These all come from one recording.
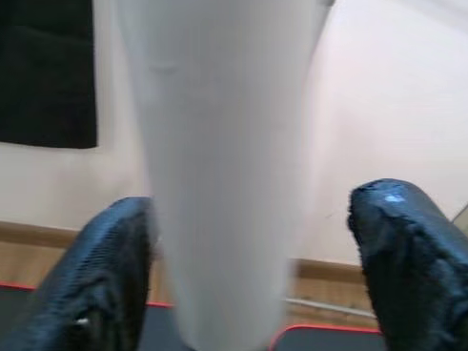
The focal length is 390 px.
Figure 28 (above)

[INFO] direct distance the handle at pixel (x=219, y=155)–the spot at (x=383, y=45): 54.3 cm
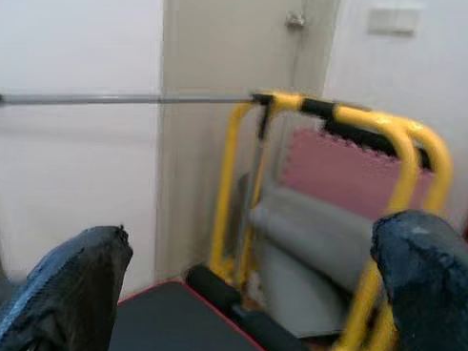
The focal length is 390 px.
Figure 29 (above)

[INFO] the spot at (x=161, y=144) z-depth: 105.4 cm
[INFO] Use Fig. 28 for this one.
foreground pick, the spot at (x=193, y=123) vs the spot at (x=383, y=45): the spot at (x=193, y=123)
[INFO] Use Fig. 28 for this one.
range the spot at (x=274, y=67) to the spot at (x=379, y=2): 51.2 cm
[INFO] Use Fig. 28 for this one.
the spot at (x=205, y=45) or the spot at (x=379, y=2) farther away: the spot at (x=379, y=2)
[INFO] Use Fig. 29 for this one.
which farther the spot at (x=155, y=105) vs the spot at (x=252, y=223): the spot at (x=252, y=223)
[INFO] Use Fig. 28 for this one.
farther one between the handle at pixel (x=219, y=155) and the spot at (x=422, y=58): the spot at (x=422, y=58)
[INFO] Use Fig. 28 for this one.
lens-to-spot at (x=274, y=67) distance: 5.5 cm
